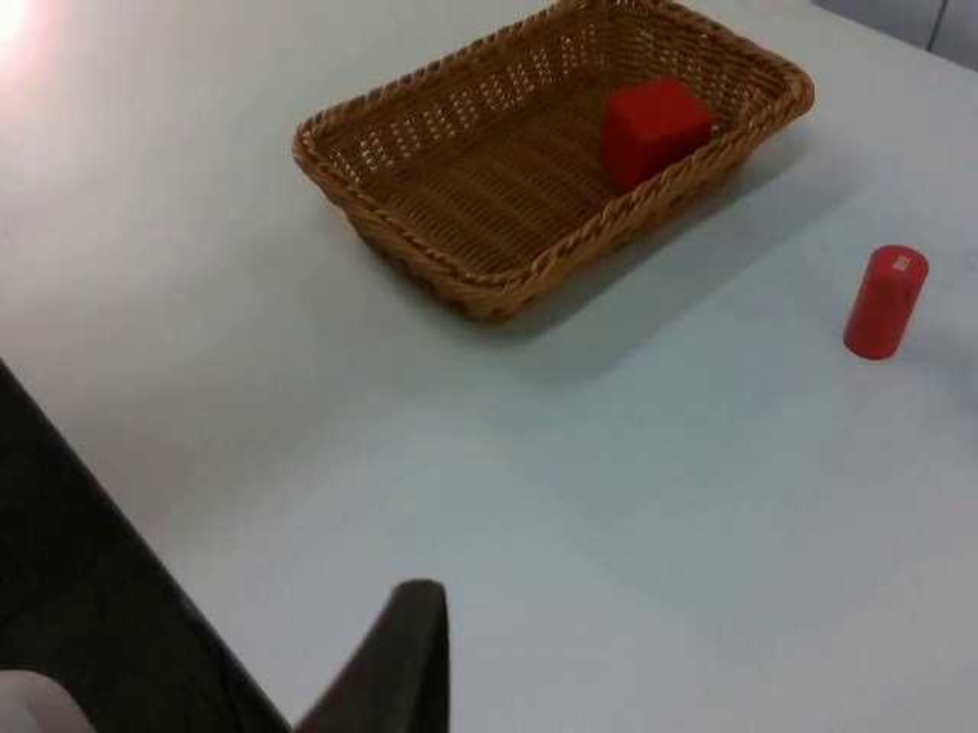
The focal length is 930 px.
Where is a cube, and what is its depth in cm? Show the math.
Pixel: (656, 133)
Endpoints: (599, 156), (695, 96)
Span in the image = √((695 - 599)² + (156 - 96)²) = 113 px
Physical span ≈ 6.9 cm
Depth = focal length · physical span / span in the image = 930 · 6.9 / 113 = 56.8 cm
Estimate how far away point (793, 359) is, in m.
0.521
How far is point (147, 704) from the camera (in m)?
1.199
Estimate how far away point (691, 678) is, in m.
0.399
